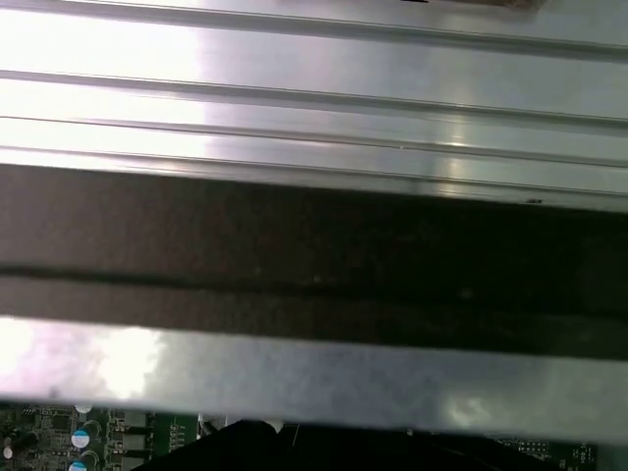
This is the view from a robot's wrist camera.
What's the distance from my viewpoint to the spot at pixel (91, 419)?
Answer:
Roughly 6.9 inches.
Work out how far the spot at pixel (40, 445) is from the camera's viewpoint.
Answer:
Roughly 6.9 inches.
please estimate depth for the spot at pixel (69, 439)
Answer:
Roughly 6.9 inches.
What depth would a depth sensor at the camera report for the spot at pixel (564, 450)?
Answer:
Roughly 7.1 inches.
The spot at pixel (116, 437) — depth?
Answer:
Roughly 6.9 inches.
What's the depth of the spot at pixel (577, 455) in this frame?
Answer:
Roughly 7.1 inches.
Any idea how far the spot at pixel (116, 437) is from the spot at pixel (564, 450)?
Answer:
Roughly 8.2 inches.
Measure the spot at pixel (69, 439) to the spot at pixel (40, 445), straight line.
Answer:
Roughly 0.5 inches.
